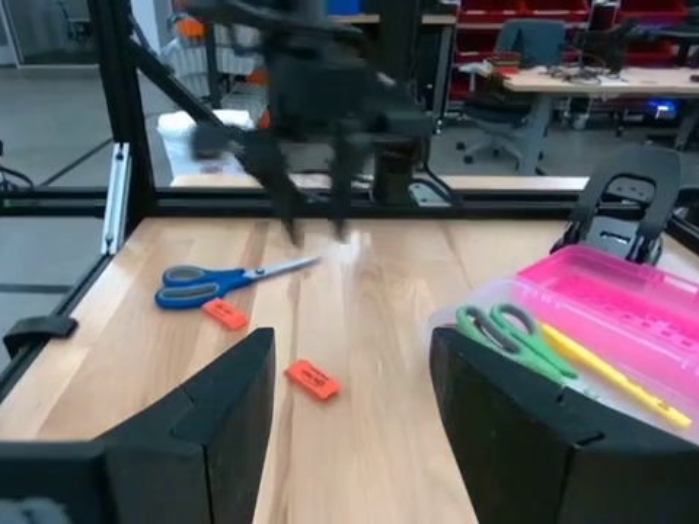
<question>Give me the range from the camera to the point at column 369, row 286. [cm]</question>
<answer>52</answer>
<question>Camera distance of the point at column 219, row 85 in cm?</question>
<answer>249</answer>
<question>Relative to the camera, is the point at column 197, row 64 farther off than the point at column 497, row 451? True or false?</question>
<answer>True</answer>
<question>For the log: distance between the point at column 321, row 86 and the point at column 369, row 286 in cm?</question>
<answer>27</answer>
